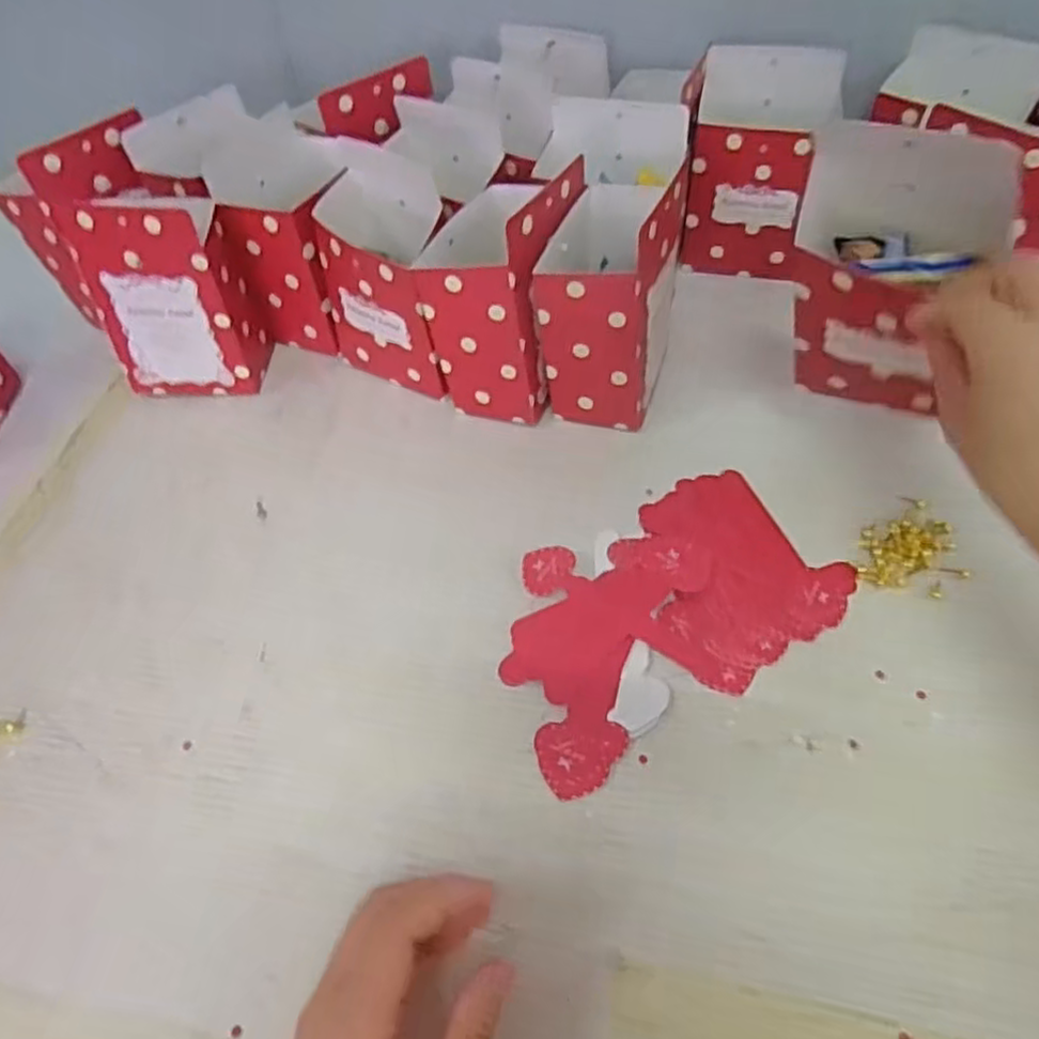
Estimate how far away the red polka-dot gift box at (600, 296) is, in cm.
51.4
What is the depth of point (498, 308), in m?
0.485
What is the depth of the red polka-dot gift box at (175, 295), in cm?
54.9
